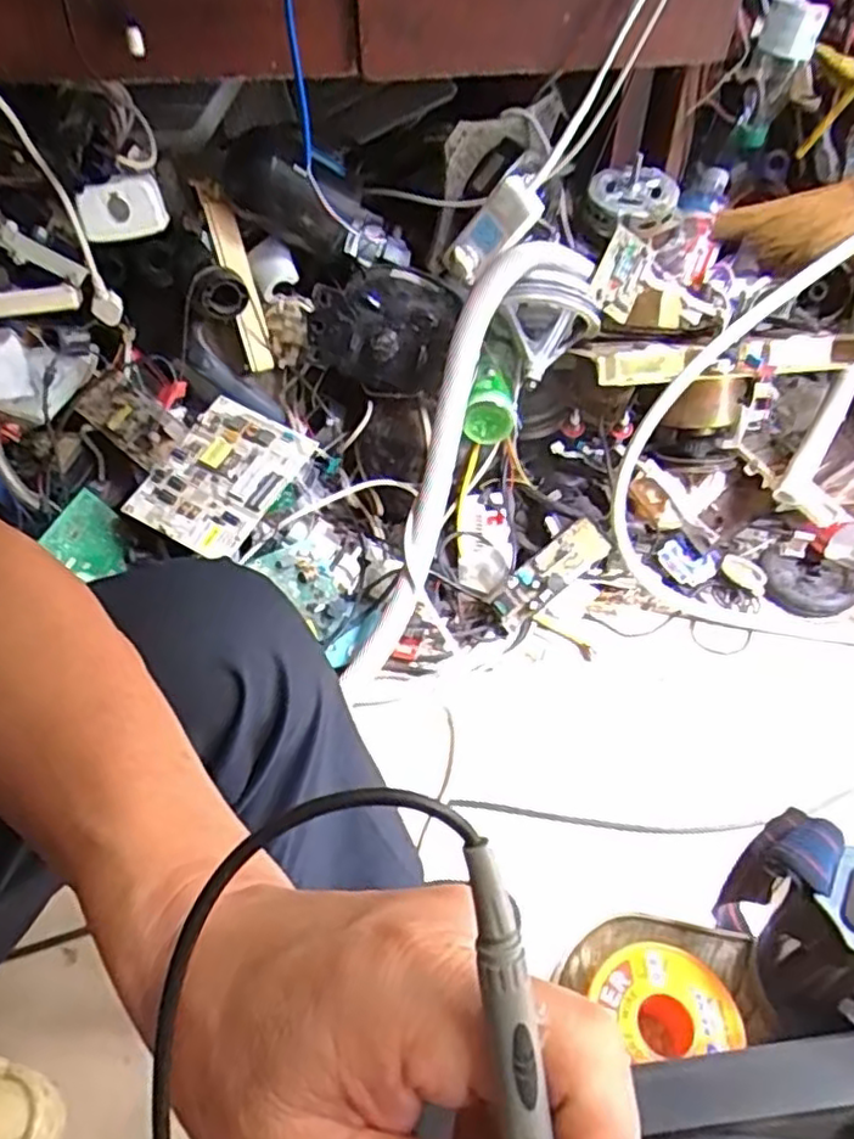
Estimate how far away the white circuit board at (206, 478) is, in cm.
90.2
